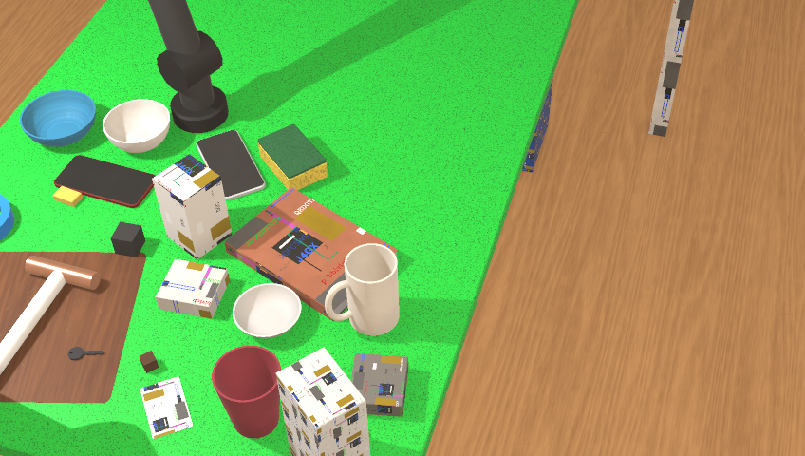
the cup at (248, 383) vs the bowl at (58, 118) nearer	the cup
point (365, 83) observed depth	1.9 m
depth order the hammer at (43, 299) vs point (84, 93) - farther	point (84, 93)
